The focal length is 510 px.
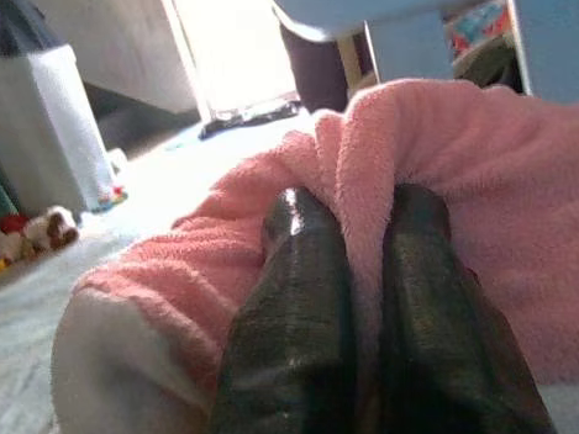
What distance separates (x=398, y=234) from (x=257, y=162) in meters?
0.043

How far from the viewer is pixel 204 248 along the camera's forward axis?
95mm

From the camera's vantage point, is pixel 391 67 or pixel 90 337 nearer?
pixel 90 337

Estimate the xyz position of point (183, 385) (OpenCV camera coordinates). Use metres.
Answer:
(-0.016, 0.025, 0.077)

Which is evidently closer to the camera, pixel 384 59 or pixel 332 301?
pixel 332 301

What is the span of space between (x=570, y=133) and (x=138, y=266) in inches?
3.86

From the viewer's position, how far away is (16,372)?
0.936 meters

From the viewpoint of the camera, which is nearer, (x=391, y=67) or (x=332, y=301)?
(x=332, y=301)

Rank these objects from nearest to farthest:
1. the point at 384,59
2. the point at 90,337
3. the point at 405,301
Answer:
the point at 405,301, the point at 90,337, the point at 384,59

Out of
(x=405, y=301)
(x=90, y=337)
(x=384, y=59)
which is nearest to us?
(x=405, y=301)

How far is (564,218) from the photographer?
0.319 feet

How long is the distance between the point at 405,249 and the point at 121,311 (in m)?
0.046

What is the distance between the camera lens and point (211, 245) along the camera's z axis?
96 mm

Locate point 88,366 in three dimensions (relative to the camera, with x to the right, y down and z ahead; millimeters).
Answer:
(-34, 25, 88)

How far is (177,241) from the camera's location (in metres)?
0.102

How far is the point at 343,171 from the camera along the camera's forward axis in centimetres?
8.4

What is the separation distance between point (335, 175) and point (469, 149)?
1.47 inches

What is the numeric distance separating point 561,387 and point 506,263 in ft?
0.082

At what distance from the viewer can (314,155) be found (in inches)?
3.69

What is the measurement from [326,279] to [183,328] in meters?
0.025

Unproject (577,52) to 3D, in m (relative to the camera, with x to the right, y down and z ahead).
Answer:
(0.173, -0.099, 0.285)

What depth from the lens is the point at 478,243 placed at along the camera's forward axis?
0.098 m

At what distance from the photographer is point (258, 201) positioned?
0.103m
